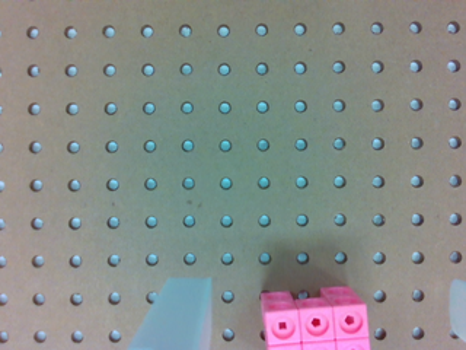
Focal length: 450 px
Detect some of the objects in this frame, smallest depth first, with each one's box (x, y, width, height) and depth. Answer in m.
1. pink plastic cube block: [261, 292, 39, 55], 0.254 m
2. pink plastic cube block: [296, 298, 39, 45], 0.255 m
3. pink plastic cube block: [320, 287, 48, 53], 0.255 m

